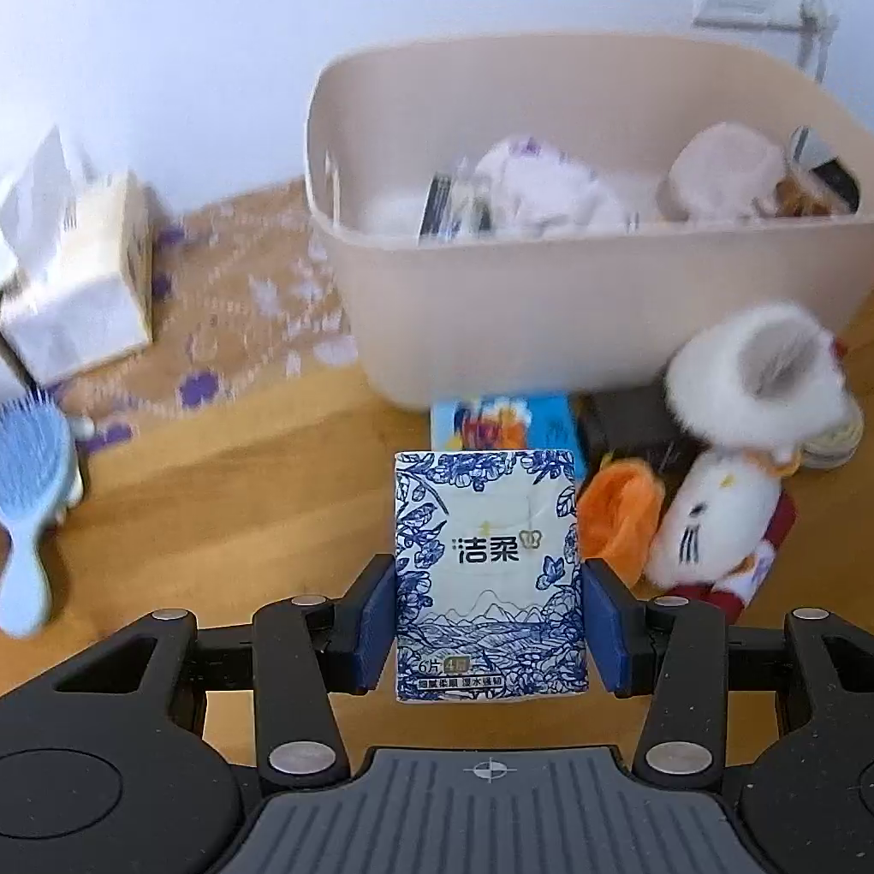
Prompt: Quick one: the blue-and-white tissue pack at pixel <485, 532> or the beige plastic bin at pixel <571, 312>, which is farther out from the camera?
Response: Depth comparison of the beige plastic bin at pixel <571, 312> and the blue-and-white tissue pack at pixel <485, 532>: the farther is the beige plastic bin.

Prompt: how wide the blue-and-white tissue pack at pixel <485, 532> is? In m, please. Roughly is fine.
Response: The real width of the blue-and-white tissue pack at pixel <485, 532> is roughly 0.04 m.

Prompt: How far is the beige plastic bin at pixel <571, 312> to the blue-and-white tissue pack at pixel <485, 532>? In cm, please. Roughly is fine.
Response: A string stretched from the beige plastic bin at pixel <571, 312> to the blue-and-white tissue pack at pixel <485, 532> would measure 13 cm.

